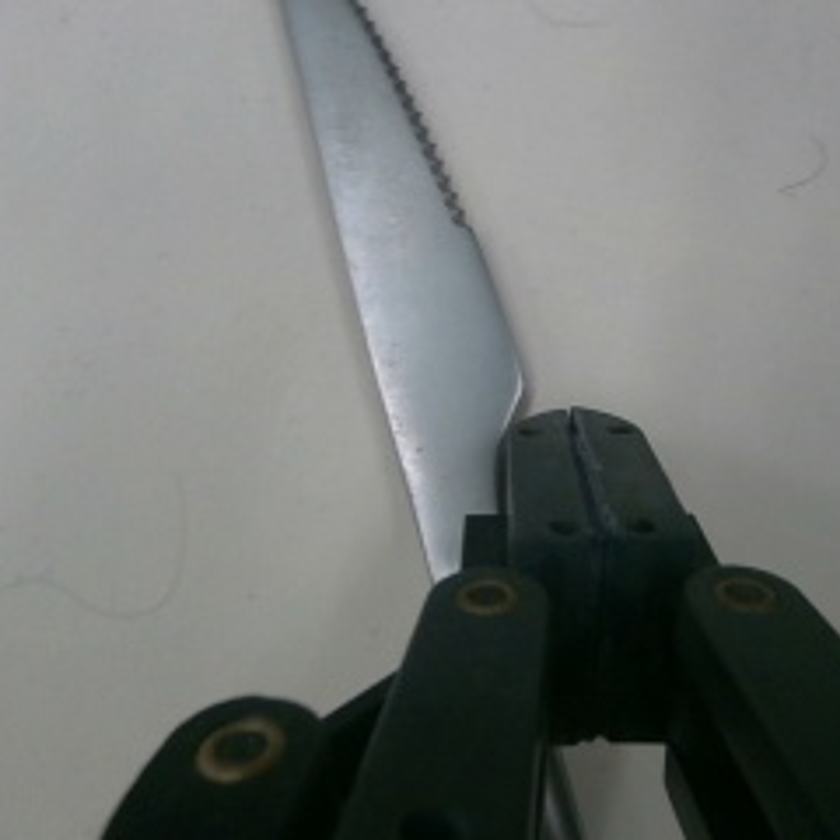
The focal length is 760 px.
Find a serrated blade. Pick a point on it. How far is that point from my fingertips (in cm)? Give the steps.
Where the fingertips would meet: pixel (572, 471), depth ~ 11.4 cm
Serrated blade: pixel (442, 351), depth ~ 11.5 cm
Ahead = object depth - fingertip depth = 11.5 - 11.4 = 0.1 cm
Right of the fingertips ~ -1.9 cm
Down from the fingertips ~ -1.8 cm
Total distance = sqrt(ahead**2 + right**2 + down**2) = sqrt(0.1**2 + (-1.9)**2 + (-1.8)**2) = 2.6 cm
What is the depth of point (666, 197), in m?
0.126
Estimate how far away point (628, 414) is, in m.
0.120
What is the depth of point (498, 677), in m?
0.060
